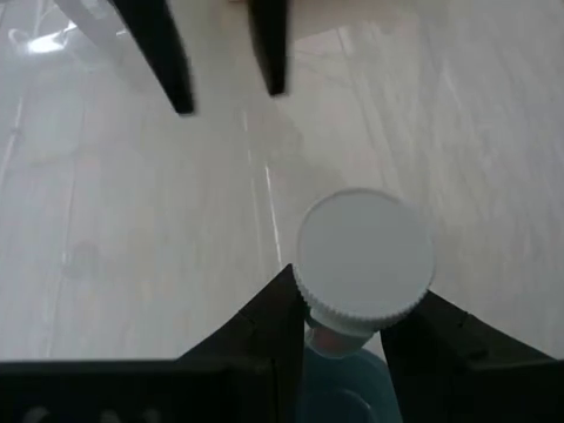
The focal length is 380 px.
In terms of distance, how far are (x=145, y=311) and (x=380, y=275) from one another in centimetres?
23.4

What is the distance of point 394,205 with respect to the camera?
0.080 metres

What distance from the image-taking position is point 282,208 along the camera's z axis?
0.276m

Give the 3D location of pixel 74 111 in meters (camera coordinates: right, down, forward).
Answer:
(-0.200, -0.097, 0.380)

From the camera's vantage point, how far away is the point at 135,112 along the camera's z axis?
35.7 centimetres

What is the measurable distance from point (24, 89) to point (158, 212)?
9.53 inches

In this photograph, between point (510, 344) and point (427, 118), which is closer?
point (510, 344)

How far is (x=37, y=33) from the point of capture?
0.454 metres

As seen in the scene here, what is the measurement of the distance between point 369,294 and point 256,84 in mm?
292

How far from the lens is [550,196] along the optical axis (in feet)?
0.751

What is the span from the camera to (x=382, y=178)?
0.265m

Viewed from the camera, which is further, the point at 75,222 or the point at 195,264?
the point at 75,222

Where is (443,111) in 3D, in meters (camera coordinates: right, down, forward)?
(0.120, -0.075, 0.275)

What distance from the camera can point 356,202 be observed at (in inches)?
3.20

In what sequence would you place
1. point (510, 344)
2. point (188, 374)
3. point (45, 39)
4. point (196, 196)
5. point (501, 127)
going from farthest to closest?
point (45, 39), point (196, 196), point (501, 127), point (510, 344), point (188, 374)

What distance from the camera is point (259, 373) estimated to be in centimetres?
5.0

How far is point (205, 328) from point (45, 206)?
0.625 ft
